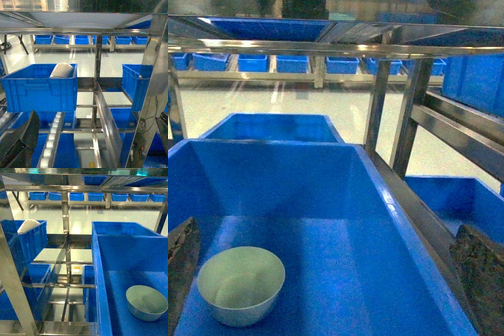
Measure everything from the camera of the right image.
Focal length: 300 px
Give the lateral move that would center the gripper on the green bowl at pixel [241, 285]. A rough figure will do. Reply in plain English. Answer: Taken left-right from the claw, the green bowl at pixel [241, 285] is located 4 inches to the left.
fingertips to the green bowl at pixel [241, 285], forward component along the tool axis only? A rough figure will do. Reply in plain English. Answer: Ignoring sideways offset, the green bowl at pixel [241, 285] is ahead of the fingertips along the tool axis by 9 inches.
Estimate the vertical offset, in the end effector's frame, from the end-effector axis to the green bowl at pixel [241, 285]. A rough figure will do. Reply in plain English. Answer: The TCP, moving up or down in the tool frame to center on the green bowl at pixel [241, 285], needs to go 13 inches down.
